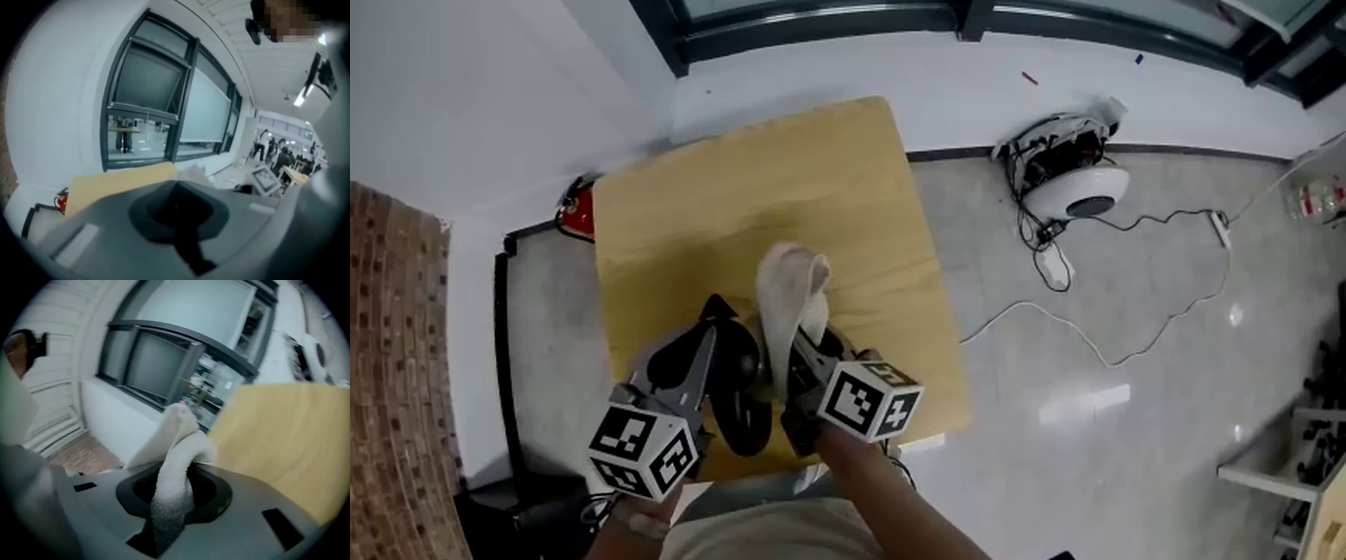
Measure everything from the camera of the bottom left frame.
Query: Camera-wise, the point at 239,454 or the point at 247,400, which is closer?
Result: the point at 239,454
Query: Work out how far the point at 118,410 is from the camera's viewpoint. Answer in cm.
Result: 84 cm
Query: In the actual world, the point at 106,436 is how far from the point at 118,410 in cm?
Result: 66 cm
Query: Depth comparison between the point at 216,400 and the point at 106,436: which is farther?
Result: the point at 216,400
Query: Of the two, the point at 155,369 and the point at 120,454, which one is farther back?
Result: the point at 120,454
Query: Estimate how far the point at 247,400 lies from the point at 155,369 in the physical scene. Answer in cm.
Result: 114 cm
